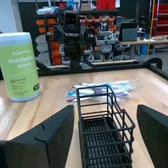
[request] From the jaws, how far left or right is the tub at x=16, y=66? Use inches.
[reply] left by 9.4 in
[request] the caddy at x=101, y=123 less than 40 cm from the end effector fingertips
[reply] yep
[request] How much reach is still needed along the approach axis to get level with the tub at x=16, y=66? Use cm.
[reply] 35.4 cm
